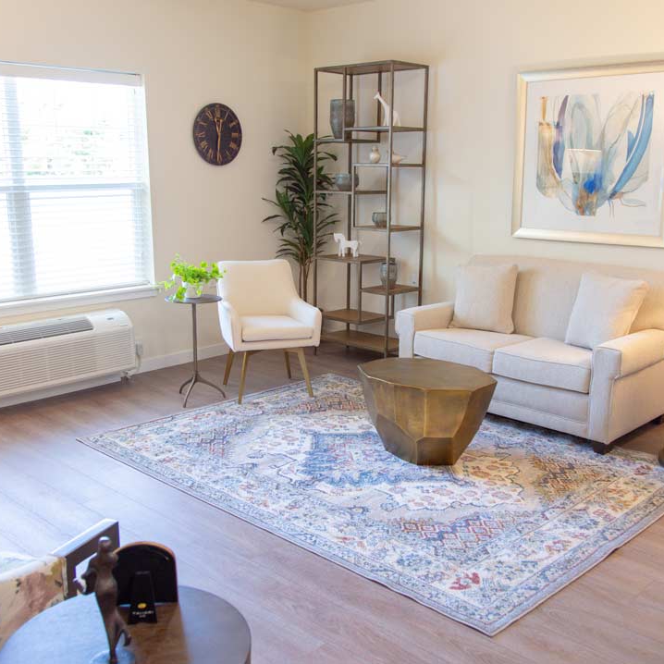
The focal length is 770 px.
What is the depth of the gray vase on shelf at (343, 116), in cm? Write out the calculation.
Endpoints: (342, 98), (342, 138)
Real size ~ 30.3 cm
Size in the image = 138 - 98 = 40 px
Distance = focal length * real size / size in the image = 770 * 30.3 / 40 = 583.3 cm
